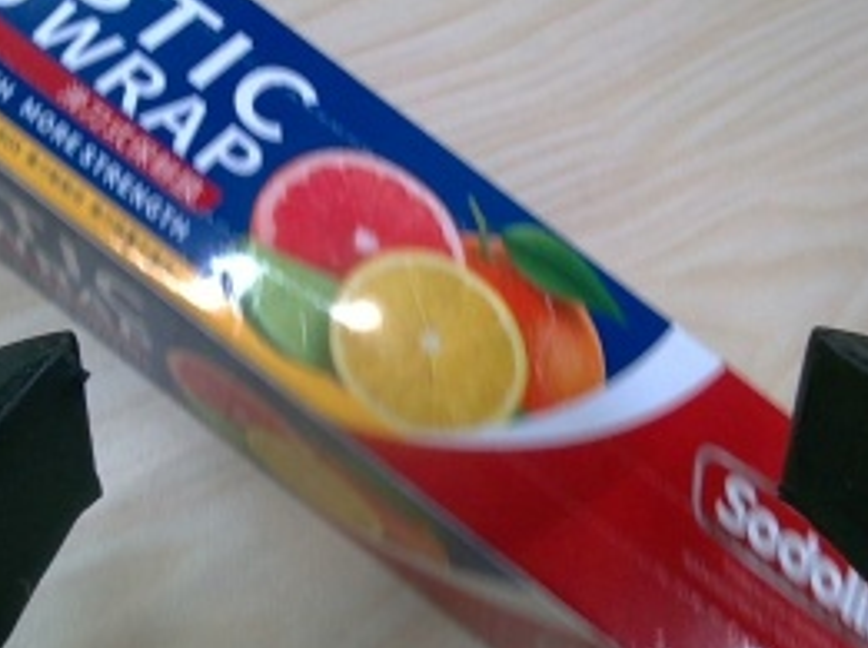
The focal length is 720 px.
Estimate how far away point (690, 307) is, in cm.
19.0
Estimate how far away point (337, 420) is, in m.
0.104
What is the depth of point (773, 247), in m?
0.206
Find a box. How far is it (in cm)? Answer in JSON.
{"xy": [440, 377], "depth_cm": 10.8}
